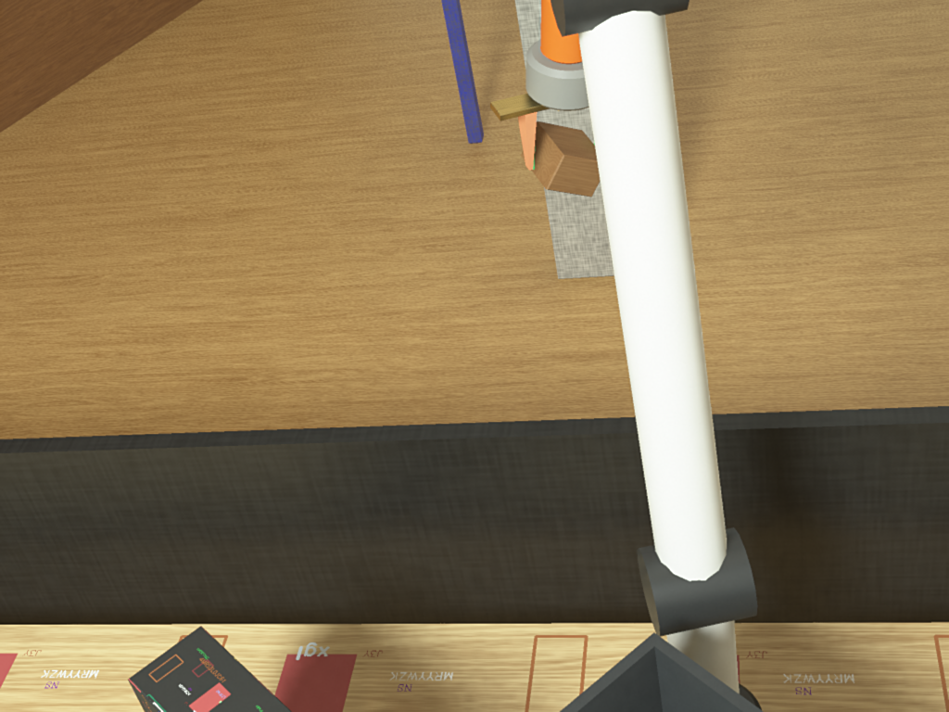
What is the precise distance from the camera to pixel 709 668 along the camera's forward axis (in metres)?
0.923

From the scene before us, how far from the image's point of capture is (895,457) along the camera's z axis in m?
1.074

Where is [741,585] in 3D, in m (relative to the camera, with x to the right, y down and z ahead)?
(0.178, 0.152, 0.873)

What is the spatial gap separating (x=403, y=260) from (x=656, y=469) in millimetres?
1966

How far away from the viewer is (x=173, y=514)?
4.061 feet

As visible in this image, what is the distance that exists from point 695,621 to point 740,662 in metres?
0.213

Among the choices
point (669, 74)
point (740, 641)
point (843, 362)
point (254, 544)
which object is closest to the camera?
point (669, 74)

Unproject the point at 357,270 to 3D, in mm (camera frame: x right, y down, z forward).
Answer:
(-247, -180, 2765)

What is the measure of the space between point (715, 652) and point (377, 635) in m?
0.353

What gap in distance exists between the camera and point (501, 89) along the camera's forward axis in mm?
3311

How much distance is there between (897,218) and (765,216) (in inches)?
10.10

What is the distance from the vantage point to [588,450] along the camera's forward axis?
3.657 feet

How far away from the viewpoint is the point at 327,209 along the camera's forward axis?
9.787ft

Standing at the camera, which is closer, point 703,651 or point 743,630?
point 703,651

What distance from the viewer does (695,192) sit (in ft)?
9.136

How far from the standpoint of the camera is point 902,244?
2.519 metres

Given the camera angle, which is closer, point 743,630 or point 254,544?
point 743,630
